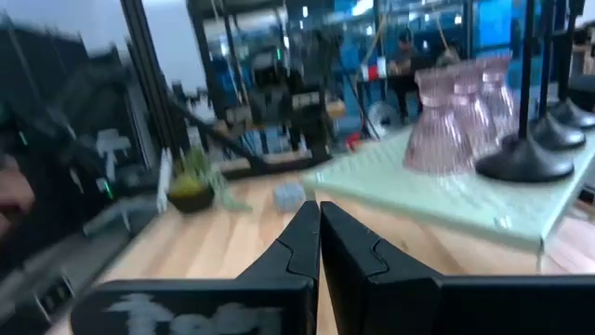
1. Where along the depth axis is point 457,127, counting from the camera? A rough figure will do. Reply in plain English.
Point 457,127 sits 28 cm from the camera.
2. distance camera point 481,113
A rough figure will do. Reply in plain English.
Along the camera's viewing axis, point 481,113 is 32 cm out.
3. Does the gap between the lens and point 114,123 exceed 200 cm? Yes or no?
Yes
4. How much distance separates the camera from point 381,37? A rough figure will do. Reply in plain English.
Point 381,37 appears at a camera distance of 349 cm.
